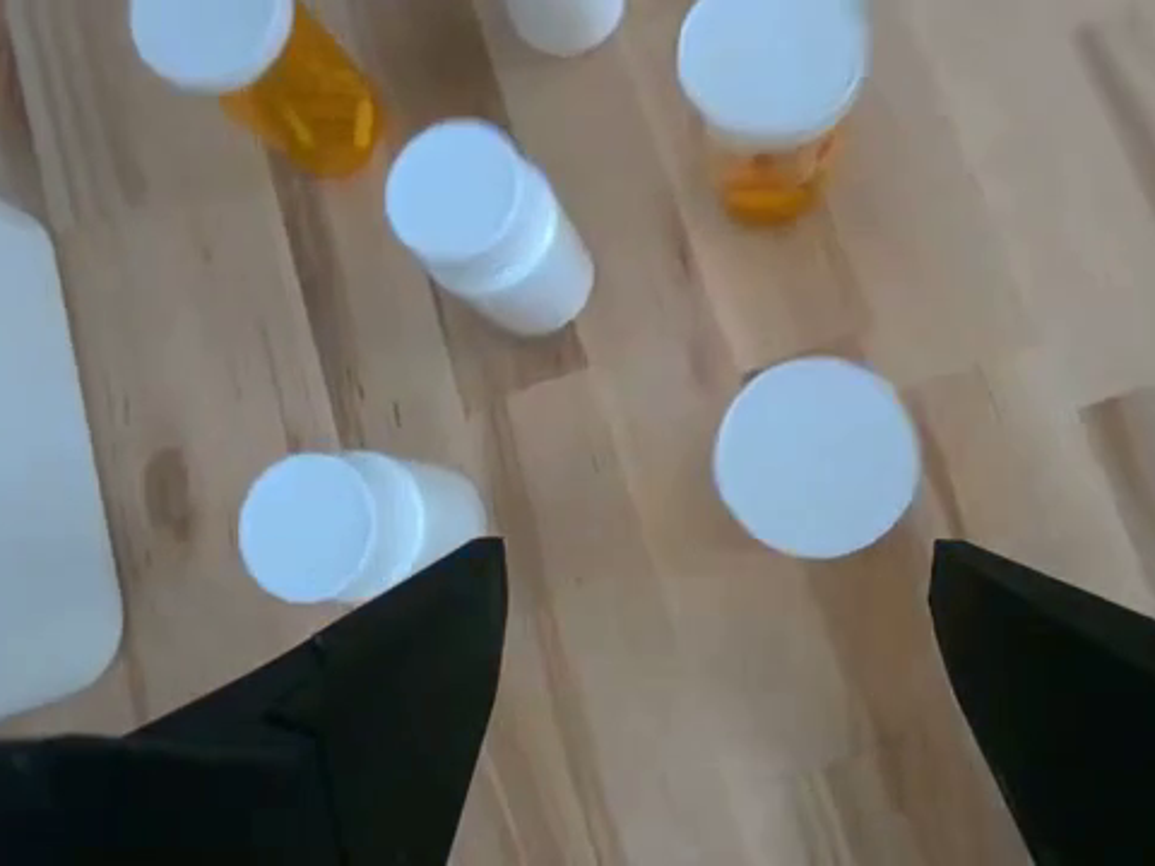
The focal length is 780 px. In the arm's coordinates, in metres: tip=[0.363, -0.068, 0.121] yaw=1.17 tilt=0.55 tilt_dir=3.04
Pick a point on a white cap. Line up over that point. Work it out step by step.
White cap: at (816, 458)
Going straight down, the gripper lands at: (766, 567)
Error right in the image ≈ 0.015 m
Error up in the image ≈ 0.024 m
Image right, in the arm's axes = (cos(yaw), sin(yaw)) = (cos(1.17), sin(1.17)) = (0.390, 0.921)
Image up, in the arm's axes = (-sin(yaw), cos(yaw)) = (-0.921, 0.390)
Move = error right · image right + error up · image up = 0.015 · (0.390, 0.921) + 0.024 · (-0.921, 0.390) = (-0.016, 0.023) m
New position = tip + move = (0.363, -0.068) + (-0.016, 0.023) = (0.347, -0.045) m
Distance to move = √((-0.016)² + 0.023²) = 0.028 m
Lined up before moving (within 0.02 m)? 0.028 ≥ 0.02, so no
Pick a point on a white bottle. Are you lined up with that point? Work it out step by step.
White bottle: at (480, 220)
Going straight down, the gripper lands at: (766, 567)
Error right in the image ≈ -0.063 m
Error up in the image ≈ 0.082 m
Image right, in the arm's axes = (cos(yaw), sin(yaw)) = (cos(1.17), sin(1.17)) = (0.390, 0.921)
Image up, in the arm's axes = (-sin(yaw), cos(yaw)) = (-0.921, 0.390)
Move = error right · image right + error up · image up = -0.063 · (0.390, 0.921) + 0.082 · (-0.921, 0.390) = (-0.100, -0.026) m
New position = tip + move = (0.363, -0.068) + (-0.100, -0.026) = (0.263, -0.094) m
Distance to move = √((-0.100)² + (-0.026)²) = 0.103 m
Lined up (within 0.02 m)? 0.103 ≥ 0.02, so no
